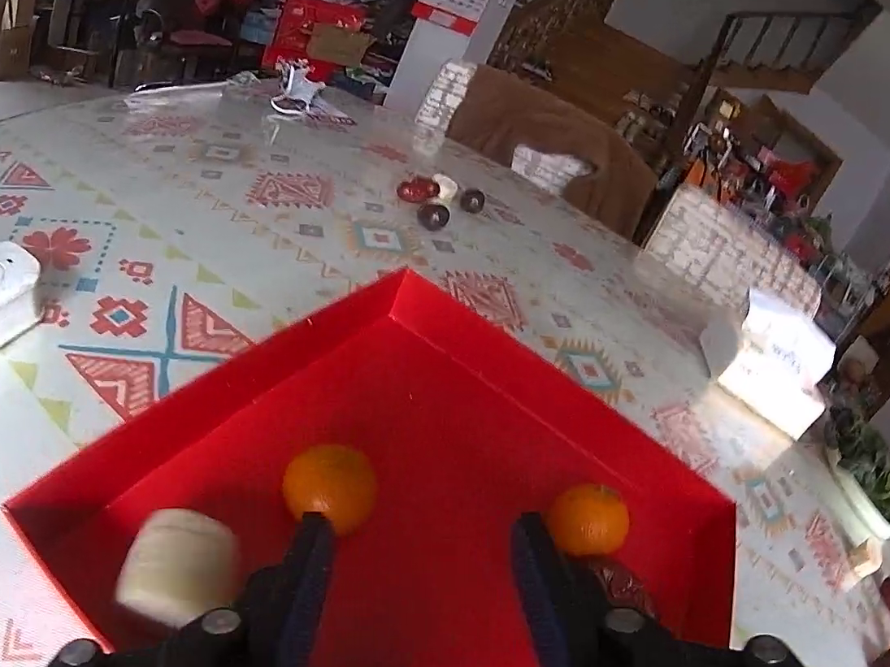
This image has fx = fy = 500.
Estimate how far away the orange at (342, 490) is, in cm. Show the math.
Physical span ≈ 3.3 cm
Endpoints: (285, 469), (374, 502)
Span in pixels = sqrt((374 - 285)^2 + (502 - 469)^2) = 95 px
Distance from the camera = focal length * physical span / span in pixels = 500 * 3.3 / 95 = 17.4 cm
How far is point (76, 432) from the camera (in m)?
0.165
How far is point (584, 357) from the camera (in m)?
0.356
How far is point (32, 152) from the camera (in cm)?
29.2
